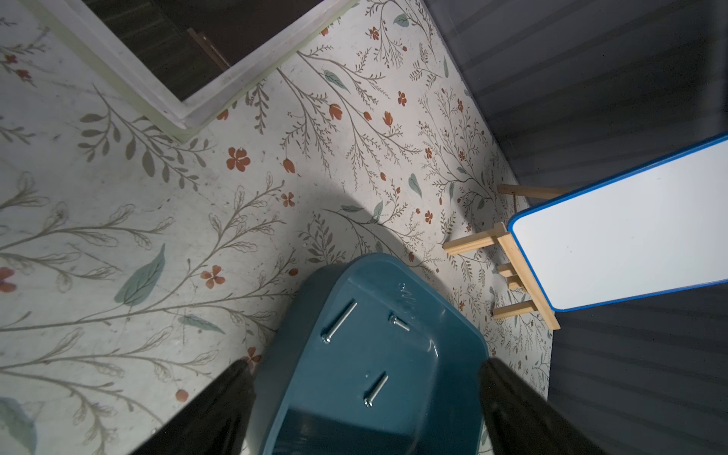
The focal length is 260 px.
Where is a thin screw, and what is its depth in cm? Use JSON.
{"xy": [352, 305], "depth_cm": 23.9}
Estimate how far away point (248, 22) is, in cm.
15.3
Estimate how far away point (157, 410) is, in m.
0.15
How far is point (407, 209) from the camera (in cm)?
30.5
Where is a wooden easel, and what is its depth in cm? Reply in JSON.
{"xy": [516, 272], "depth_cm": 31.7}
